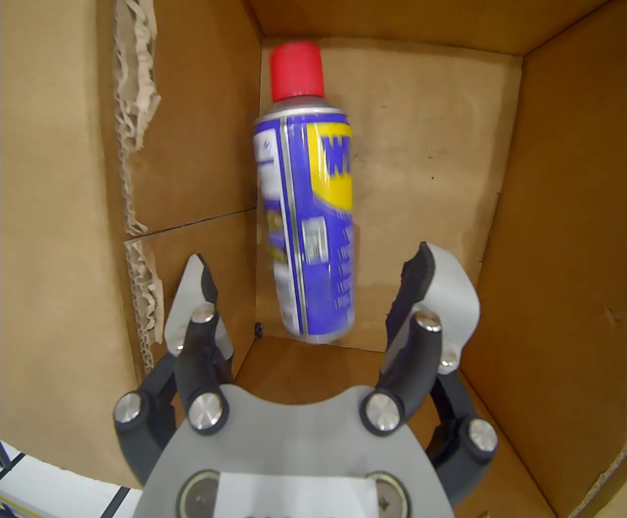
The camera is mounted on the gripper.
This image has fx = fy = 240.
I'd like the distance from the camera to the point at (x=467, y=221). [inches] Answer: 8.2 inches
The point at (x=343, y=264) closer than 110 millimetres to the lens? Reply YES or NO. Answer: NO
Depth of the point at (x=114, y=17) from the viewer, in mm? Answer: 63 millimetres
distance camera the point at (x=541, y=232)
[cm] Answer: 15.5 centimetres
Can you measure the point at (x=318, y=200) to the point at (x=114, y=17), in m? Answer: 0.115 metres
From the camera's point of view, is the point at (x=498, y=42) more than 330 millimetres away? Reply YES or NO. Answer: NO
